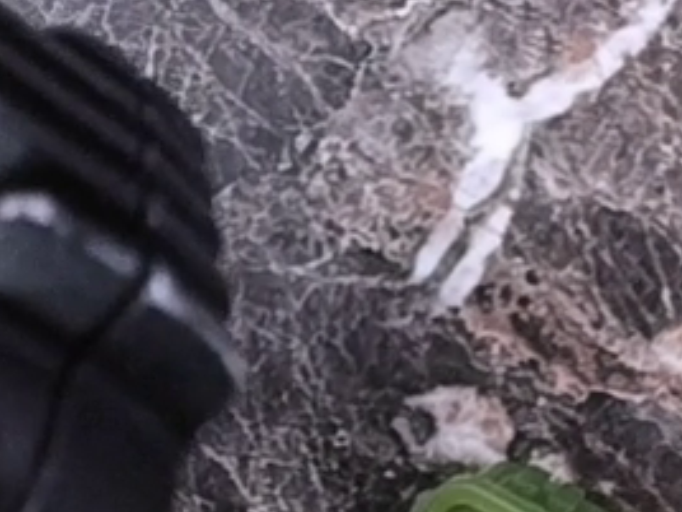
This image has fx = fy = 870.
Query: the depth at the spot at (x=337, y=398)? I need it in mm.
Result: 124 mm
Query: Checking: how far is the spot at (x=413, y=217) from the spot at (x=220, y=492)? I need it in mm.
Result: 53 mm
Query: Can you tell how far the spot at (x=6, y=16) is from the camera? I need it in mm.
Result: 40 mm
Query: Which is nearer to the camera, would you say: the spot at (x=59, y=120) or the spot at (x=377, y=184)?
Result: the spot at (x=59, y=120)
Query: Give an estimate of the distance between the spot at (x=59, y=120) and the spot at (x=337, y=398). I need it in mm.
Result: 93 mm
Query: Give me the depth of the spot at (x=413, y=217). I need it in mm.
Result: 120 mm
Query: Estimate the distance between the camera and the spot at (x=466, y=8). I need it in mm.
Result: 116 mm
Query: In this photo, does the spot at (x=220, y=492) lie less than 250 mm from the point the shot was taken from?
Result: yes
